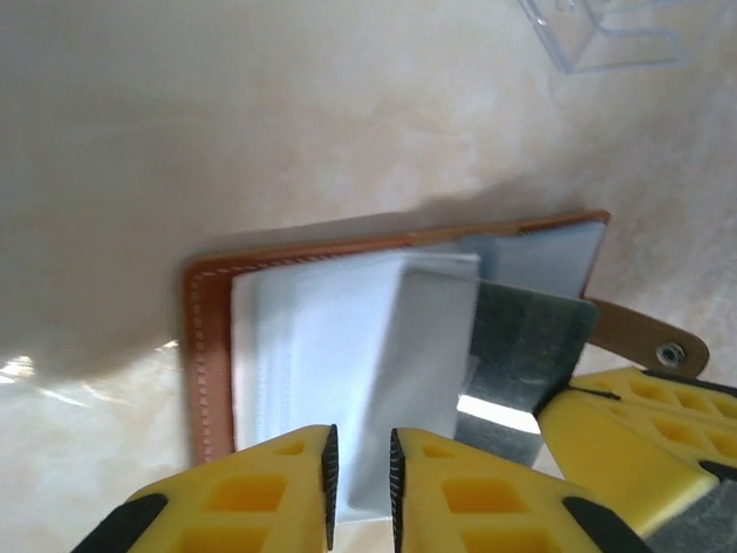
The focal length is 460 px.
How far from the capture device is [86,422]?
9.6 centimetres

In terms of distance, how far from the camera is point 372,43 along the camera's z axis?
100mm

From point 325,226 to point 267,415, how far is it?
0.049 m

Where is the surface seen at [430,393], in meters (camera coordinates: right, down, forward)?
(0.018, 0.034, 0.133)

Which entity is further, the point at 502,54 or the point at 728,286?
the point at 728,286

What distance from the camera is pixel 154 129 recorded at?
0.082 m

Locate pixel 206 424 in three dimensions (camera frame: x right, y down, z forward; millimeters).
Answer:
(-39, 36, 110)

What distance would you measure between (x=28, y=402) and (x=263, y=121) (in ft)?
0.236

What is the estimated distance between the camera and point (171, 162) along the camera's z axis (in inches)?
3.38

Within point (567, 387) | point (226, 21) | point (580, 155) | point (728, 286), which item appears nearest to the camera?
point (226, 21)

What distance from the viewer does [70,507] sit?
102mm

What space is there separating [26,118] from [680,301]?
333 mm

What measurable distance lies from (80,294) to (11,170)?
2.5 centimetres

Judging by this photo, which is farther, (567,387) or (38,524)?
(567,387)

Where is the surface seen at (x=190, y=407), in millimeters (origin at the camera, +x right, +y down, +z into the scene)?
(-43, 31, 109)

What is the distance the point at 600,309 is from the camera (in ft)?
0.636

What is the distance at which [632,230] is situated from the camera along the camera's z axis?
209 mm

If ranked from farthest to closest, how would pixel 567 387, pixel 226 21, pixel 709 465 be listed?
pixel 567 387
pixel 709 465
pixel 226 21

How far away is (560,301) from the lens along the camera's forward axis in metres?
0.124

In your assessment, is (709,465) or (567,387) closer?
(709,465)

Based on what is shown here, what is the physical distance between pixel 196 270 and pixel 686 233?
0.258 m

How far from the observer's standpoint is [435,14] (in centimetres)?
10.6

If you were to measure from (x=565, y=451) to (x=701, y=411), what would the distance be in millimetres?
42
